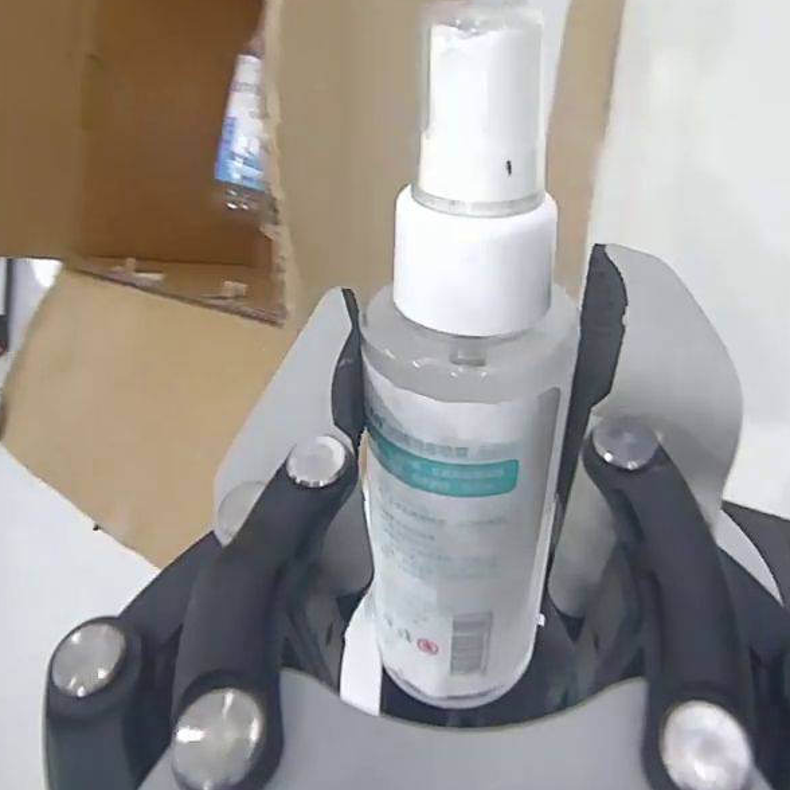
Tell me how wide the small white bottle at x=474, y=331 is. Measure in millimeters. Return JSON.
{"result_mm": 34}
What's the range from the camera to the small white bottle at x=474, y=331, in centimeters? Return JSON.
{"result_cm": 10.0}
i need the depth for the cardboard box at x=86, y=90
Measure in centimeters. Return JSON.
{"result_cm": 41.6}
